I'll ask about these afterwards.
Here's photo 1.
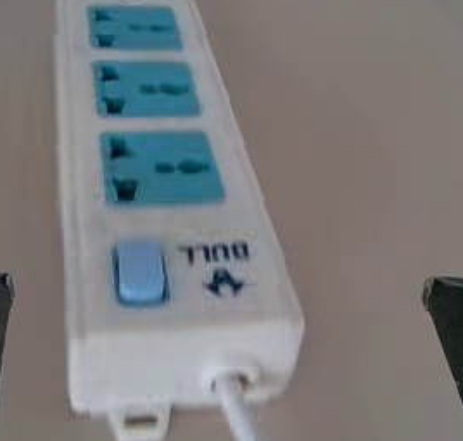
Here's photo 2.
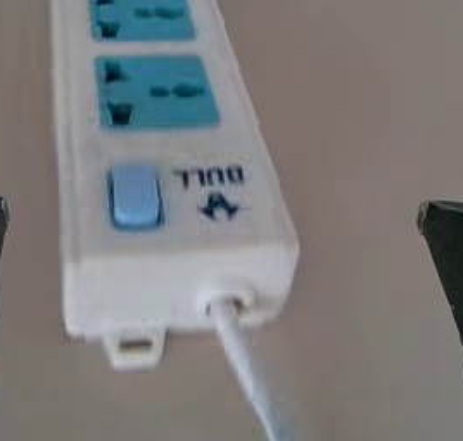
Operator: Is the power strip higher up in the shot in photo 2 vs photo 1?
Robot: yes
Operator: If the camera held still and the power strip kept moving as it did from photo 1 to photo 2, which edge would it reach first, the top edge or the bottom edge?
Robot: the top edge
